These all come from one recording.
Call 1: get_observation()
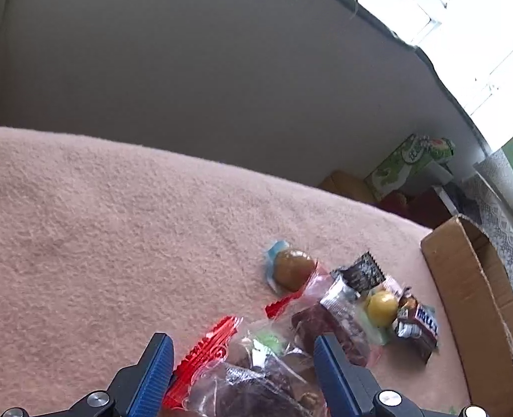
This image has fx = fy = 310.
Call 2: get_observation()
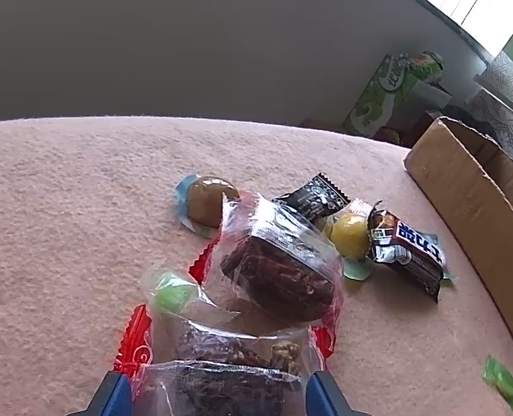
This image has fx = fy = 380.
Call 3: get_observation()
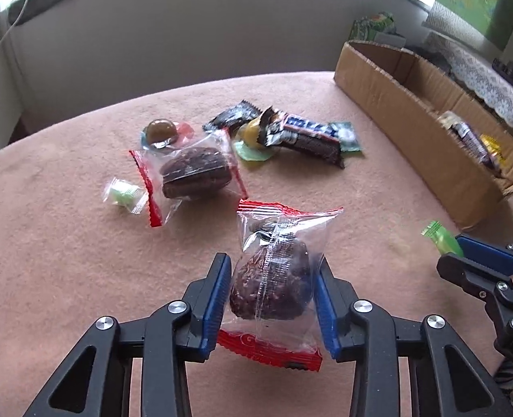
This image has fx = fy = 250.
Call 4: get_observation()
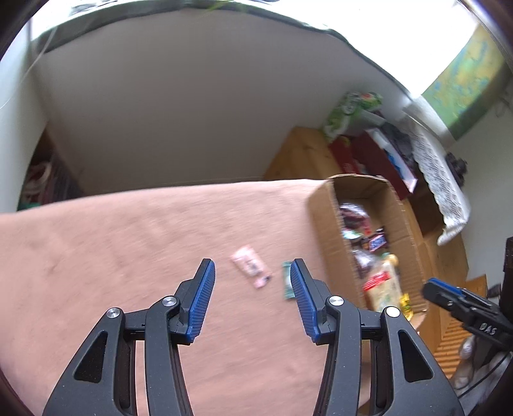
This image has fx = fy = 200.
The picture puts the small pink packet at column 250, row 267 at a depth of 225 millimetres.
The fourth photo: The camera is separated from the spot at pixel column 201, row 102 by 554 millimetres.
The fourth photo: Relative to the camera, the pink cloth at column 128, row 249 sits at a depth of 188 millimetres.
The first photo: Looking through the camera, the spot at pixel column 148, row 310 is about 130 millimetres away.
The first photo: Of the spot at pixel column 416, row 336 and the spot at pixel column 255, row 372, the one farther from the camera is the spot at pixel column 416, row 336.
